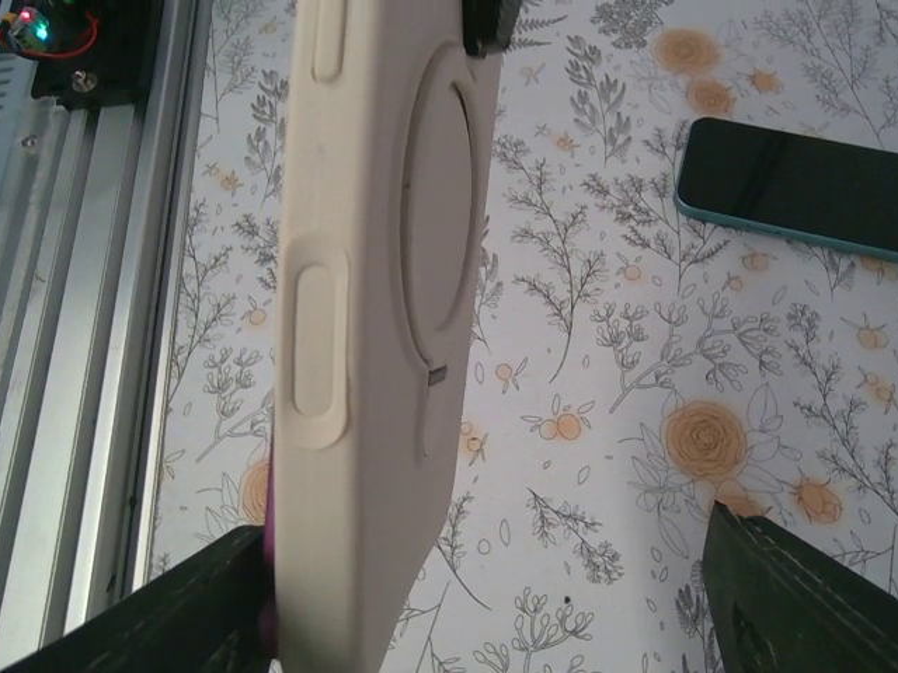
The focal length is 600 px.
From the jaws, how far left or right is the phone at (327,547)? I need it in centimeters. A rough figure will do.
2 centimeters left.
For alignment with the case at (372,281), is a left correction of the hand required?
Yes.
